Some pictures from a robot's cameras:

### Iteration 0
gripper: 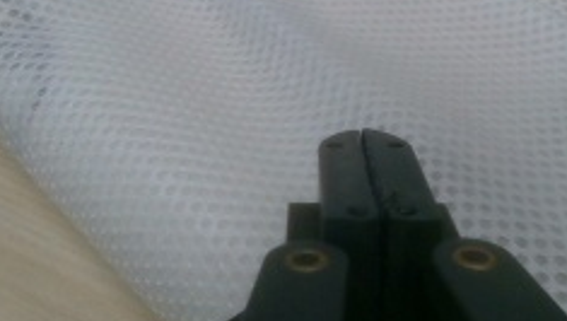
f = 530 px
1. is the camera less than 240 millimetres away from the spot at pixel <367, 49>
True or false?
True

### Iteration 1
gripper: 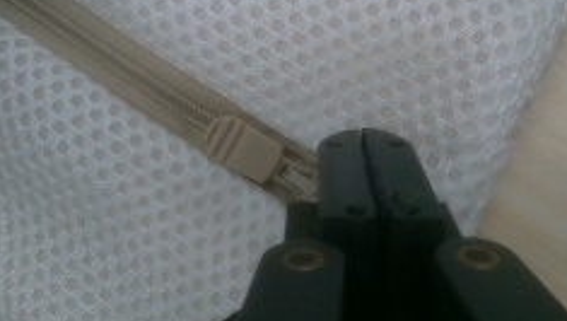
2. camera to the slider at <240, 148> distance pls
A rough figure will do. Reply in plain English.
Somewhere near 99 millimetres.
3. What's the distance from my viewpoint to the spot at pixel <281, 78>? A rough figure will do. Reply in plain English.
Estimated at 101 millimetres.
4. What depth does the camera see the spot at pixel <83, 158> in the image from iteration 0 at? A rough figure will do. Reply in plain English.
Close to 143 millimetres.
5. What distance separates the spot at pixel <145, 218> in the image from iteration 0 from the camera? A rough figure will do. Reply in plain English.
It's roughly 127 millimetres from the lens.

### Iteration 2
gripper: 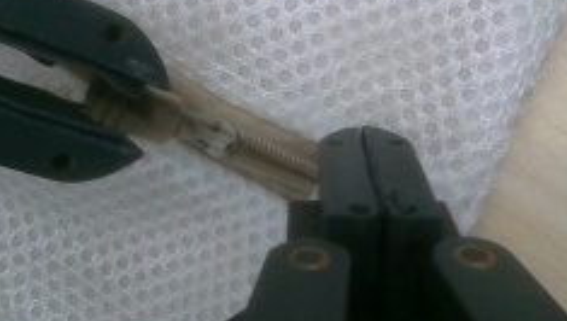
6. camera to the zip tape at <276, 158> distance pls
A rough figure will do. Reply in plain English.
Close to 107 millimetres.
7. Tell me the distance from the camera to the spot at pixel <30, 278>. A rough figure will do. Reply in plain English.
Around 121 millimetres.

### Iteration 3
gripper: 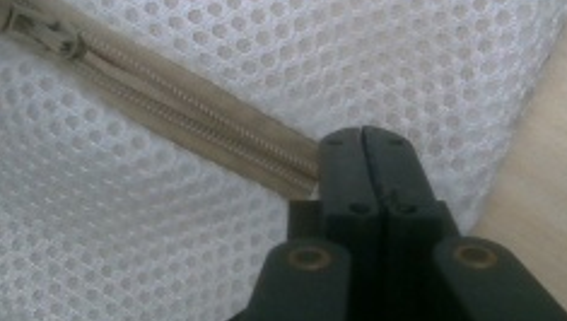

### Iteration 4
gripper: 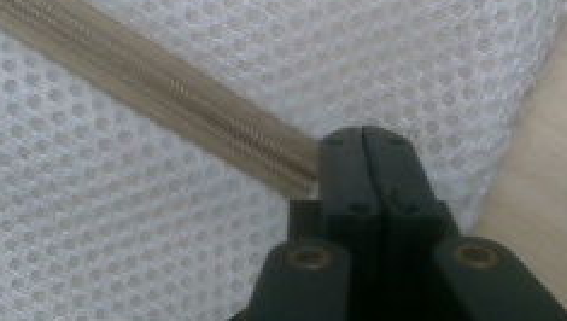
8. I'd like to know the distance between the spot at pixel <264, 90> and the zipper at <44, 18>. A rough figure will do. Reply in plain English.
That's roughly 59 millimetres.
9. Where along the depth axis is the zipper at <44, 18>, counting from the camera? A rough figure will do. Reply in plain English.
I'd estimate 123 millimetres.
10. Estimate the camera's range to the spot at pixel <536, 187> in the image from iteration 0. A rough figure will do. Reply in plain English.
Its depth is about 128 millimetres.
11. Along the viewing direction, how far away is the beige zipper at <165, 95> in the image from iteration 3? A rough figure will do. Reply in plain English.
Somewhere near 114 millimetres.
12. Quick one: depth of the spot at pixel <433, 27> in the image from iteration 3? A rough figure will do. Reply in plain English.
Roughly 102 millimetres from the viewpoint.
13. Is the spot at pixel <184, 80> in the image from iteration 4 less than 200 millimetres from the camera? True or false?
True
